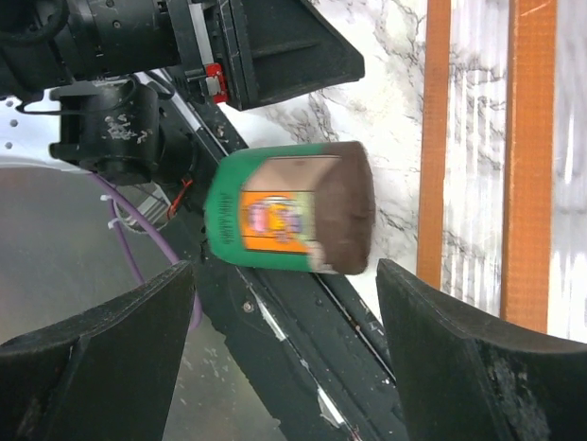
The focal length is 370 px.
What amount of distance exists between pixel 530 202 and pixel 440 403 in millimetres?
138

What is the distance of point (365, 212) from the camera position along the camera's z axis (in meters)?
0.269

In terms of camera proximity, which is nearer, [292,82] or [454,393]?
[454,393]

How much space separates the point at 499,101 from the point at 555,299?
17.8cm

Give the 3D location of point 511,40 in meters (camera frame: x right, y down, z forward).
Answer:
(0.112, -0.092, 0.186)

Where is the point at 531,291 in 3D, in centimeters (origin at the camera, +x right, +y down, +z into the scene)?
(11.5, 3.4, 17.6)

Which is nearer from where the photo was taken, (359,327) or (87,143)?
(87,143)

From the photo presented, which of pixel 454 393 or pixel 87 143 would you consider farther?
pixel 87 143

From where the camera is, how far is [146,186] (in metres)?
0.440

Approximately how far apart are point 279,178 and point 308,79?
8.7 centimetres

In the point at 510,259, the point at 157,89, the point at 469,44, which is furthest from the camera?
the point at 157,89

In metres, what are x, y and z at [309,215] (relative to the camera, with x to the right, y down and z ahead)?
(0.011, -0.004, 0.263)

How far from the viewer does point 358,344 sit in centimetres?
35.8

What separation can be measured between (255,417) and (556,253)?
32.4 centimetres

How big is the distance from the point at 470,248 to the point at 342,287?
0.406 feet

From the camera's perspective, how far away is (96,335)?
0.260 ft

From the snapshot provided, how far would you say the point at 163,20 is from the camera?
18.5 cm

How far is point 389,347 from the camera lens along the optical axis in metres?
0.126

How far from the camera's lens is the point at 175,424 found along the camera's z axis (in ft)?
1.346

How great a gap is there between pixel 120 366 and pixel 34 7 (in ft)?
0.541

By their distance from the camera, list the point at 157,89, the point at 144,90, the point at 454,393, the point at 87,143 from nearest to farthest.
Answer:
1. the point at 454,393
2. the point at 87,143
3. the point at 144,90
4. the point at 157,89

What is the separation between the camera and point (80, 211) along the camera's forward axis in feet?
1.547

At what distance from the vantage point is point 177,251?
0.421 meters
